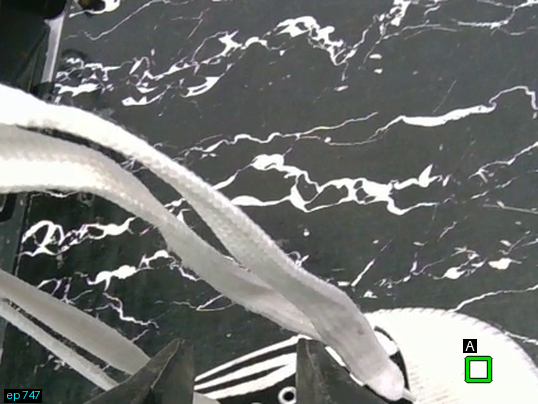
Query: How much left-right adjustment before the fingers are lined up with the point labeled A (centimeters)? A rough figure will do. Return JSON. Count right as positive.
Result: {"right_cm": 9}
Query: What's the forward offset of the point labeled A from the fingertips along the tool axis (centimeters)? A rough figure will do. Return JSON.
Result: {"estimate_cm": 3}
